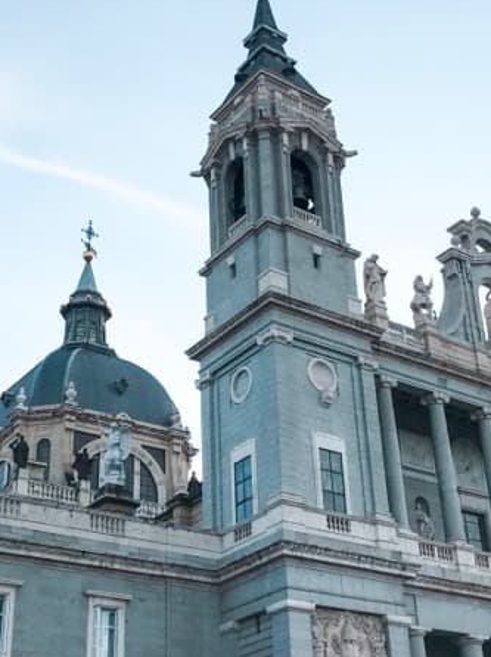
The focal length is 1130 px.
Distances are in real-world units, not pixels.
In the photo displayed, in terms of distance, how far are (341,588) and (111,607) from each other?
679 cm

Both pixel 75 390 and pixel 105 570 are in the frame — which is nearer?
pixel 105 570

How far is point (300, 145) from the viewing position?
42113 mm

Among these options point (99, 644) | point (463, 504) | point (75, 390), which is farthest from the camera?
point (75, 390)

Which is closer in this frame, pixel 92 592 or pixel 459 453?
pixel 92 592

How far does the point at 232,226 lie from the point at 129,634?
15.5 metres

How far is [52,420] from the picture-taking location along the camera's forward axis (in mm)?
67505

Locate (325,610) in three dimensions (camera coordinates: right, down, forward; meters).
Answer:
(2.33, 8.25, 33.03)

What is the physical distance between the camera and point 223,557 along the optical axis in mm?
35406

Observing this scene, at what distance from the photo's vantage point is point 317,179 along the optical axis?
42.4m

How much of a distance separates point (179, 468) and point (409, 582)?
36.6 metres

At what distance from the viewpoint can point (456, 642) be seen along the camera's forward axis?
125 ft

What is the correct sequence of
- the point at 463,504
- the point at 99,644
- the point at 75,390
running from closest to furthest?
the point at 99,644 → the point at 463,504 → the point at 75,390

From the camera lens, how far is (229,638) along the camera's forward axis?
3414 cm

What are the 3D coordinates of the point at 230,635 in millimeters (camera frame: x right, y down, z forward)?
(-442, 9263, 34104)

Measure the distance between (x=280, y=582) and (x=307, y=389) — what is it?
22.4 ft

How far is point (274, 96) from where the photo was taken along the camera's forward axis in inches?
1664

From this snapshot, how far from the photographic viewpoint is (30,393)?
70928 mm

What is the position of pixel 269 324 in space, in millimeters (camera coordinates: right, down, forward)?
(772, -139, 36869)

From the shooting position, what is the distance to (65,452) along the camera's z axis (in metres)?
66.0

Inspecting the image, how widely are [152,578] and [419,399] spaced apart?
13098 millimetres

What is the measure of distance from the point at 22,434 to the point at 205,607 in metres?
34.8

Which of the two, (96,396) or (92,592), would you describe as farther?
(96,396)
